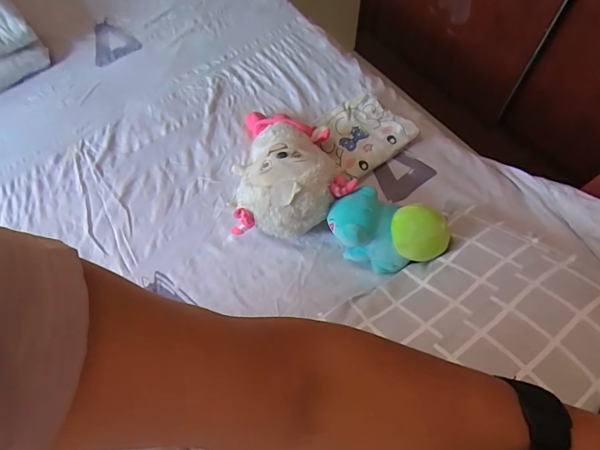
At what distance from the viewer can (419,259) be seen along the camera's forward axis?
0.754m

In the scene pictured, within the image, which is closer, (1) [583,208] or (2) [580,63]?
(1) [583,208]

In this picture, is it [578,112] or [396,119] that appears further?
[578,112]

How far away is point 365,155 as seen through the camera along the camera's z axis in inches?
36.15

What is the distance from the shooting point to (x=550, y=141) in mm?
1330

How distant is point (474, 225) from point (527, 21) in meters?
0.950

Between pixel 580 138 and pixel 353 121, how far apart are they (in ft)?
2.580

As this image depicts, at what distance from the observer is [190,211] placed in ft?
2.869

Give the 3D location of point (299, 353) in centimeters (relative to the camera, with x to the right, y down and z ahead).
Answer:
(0.0, 7.7, 24.1)

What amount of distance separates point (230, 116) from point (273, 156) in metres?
0.288

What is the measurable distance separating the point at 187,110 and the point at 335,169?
1.478 feet

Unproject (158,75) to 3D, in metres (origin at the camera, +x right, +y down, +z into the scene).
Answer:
(-0.378, -0.399, 1.074)

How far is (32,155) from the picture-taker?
102.3 centimetres

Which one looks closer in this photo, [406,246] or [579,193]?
[406,246]

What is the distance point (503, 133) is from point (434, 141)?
66.4cm

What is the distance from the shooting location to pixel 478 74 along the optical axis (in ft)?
4.961

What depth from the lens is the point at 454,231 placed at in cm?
78.6

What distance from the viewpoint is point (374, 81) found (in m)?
1.090

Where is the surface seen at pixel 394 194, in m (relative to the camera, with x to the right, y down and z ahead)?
(0.209, -0.068, 0.892)

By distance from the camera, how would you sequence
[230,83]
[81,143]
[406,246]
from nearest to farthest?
[406,246] < [81,143] < [230,83]

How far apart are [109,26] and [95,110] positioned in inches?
12.23

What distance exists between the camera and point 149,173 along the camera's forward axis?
36.10 inches

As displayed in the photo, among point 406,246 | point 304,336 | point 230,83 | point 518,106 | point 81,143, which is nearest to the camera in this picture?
point 304,336
